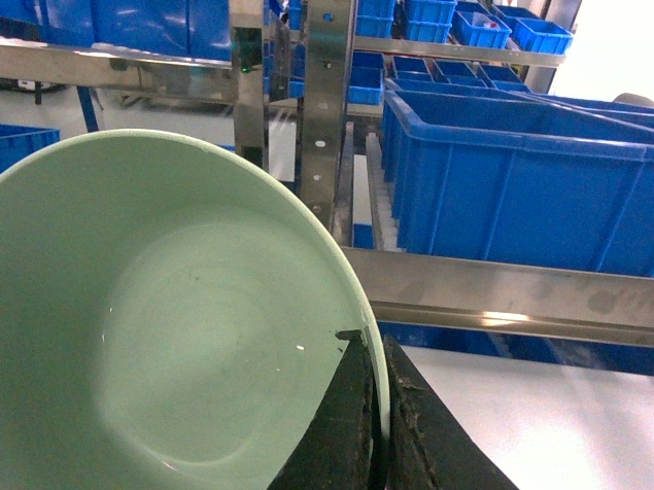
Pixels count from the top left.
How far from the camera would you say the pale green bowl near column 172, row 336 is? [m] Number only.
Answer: 0.134
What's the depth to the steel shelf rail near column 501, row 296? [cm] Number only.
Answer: 48.7
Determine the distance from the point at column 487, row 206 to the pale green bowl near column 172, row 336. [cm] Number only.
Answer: 40.1
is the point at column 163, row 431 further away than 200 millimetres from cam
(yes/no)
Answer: No
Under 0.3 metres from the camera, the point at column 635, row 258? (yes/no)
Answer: No
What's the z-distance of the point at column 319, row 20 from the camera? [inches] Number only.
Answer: 17.8
